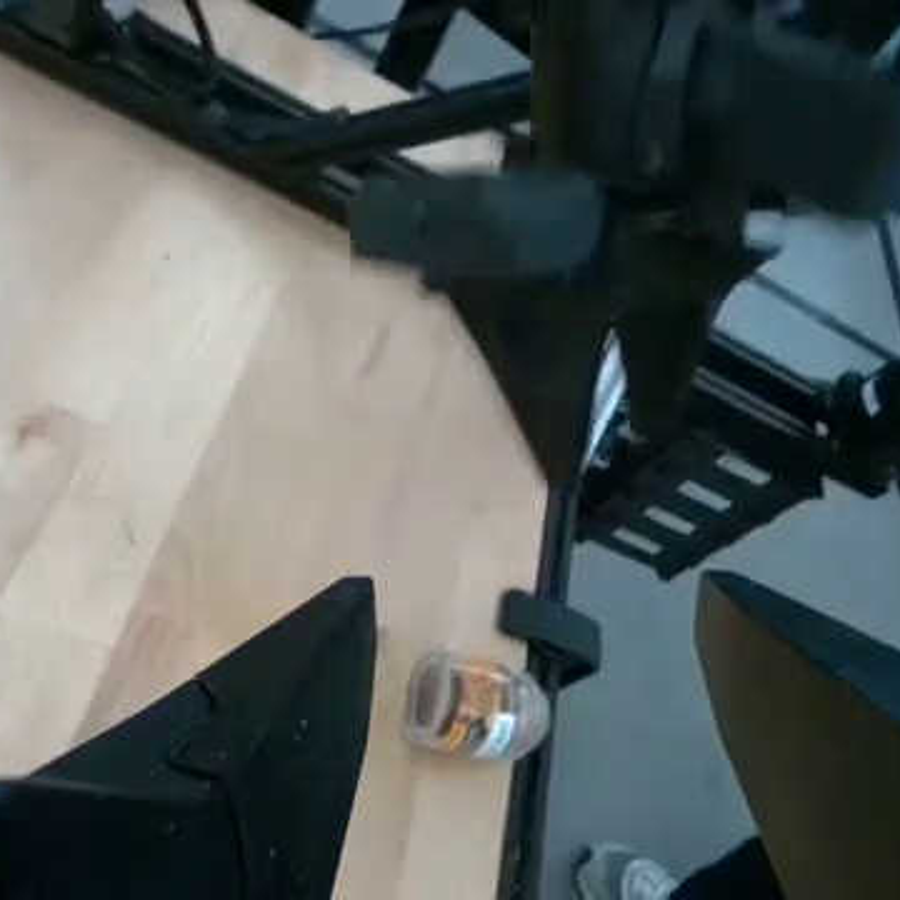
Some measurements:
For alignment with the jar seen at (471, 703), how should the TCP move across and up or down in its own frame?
Left by 0.4 centimeters; down by 16.4 centimeters.
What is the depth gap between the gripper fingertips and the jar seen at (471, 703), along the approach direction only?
19.6 centimeters.
